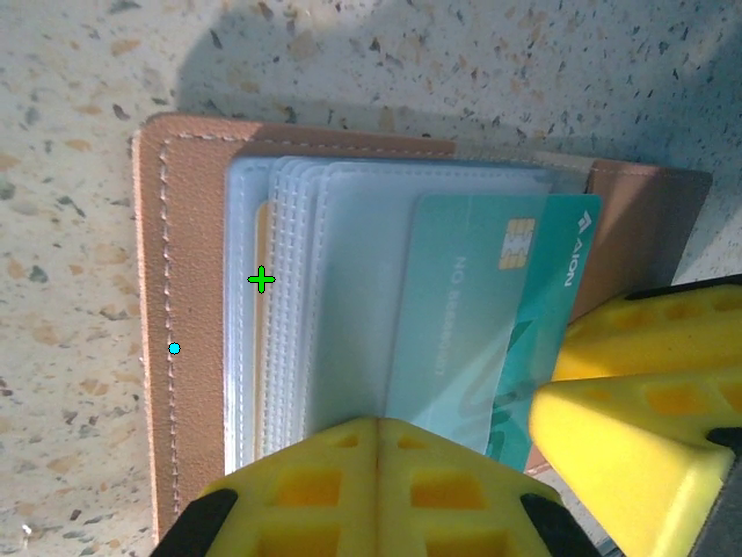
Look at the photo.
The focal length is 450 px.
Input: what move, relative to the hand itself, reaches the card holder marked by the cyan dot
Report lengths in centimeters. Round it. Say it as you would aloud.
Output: Three centimetres left, three centimetres up, one centimetre back
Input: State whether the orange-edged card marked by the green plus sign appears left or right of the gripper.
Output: Left
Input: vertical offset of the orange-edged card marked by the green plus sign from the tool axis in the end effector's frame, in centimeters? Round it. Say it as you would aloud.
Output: Four centimetres up
